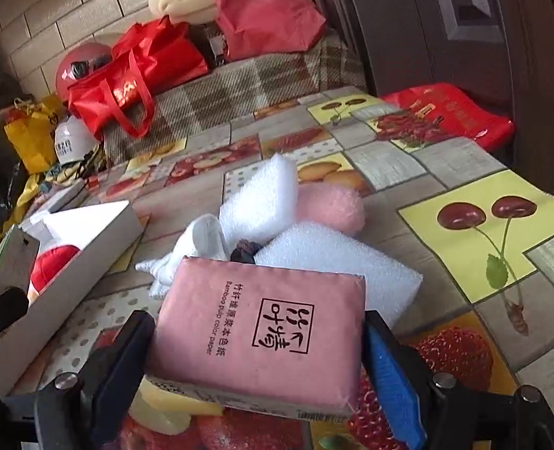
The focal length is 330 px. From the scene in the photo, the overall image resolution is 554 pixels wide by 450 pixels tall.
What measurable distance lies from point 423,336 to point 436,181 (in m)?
0.17

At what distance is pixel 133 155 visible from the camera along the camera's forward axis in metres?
0.85

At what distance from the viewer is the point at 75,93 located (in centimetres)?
76.2

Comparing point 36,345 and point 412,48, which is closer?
point 36,345

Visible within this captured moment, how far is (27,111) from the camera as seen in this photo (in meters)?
0.85

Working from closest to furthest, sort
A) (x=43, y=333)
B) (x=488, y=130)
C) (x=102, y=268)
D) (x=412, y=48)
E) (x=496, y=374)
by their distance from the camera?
(x=496, y=374), (x=43, y=333), (x=102, y=268), (x=488, y=130), (x=412, y=48)

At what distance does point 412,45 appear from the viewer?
711 millimetres

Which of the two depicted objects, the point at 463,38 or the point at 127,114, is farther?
the point at 127,114

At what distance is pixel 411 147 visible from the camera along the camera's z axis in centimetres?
33.7

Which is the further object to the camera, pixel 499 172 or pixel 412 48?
pixel 412 48

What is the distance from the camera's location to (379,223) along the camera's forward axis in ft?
0.84

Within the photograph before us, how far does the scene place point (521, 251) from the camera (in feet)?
0.56

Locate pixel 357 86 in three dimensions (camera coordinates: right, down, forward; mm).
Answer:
(211, -353, 768)

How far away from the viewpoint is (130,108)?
771 millimetres

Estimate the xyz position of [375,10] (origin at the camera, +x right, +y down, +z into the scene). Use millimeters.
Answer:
(257, -536, 668)

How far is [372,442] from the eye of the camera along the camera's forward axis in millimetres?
119

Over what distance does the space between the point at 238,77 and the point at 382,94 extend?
0.37 metres

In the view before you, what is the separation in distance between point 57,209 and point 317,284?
604 mm

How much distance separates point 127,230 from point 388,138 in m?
0.33

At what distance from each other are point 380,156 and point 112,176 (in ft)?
1.96

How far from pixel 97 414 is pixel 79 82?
98.2cm

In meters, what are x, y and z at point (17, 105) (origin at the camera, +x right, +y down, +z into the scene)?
(-0.914, -0.434, 0.831)

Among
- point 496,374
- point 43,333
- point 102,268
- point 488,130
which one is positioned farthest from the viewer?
point 488,130
